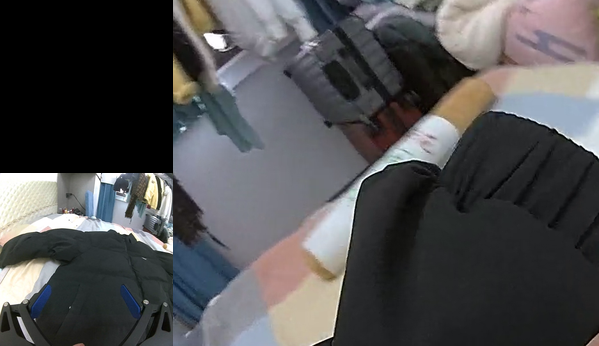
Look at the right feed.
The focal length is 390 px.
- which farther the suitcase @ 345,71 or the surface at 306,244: suitcase @ 345,71
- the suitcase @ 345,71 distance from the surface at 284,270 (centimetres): 103
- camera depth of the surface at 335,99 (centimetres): 172
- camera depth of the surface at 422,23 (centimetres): 156
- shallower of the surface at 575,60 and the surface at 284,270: surface at 284,270
